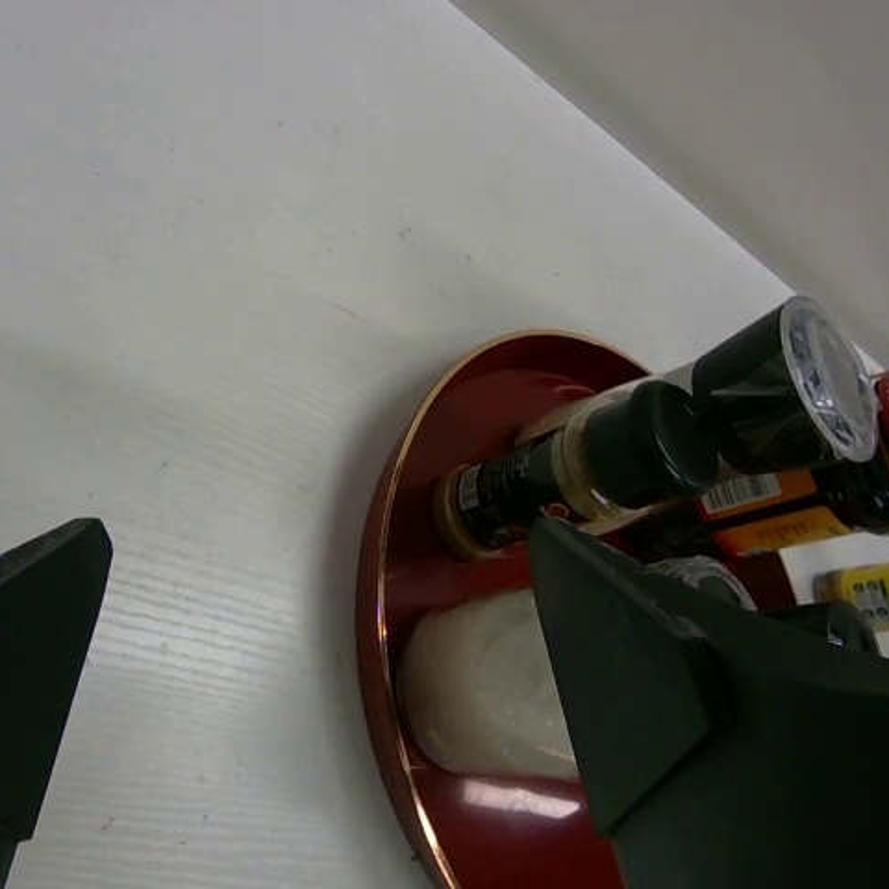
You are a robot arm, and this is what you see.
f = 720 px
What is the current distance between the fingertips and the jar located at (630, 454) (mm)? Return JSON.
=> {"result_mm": 124}
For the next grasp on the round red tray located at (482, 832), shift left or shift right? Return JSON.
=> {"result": "right"}
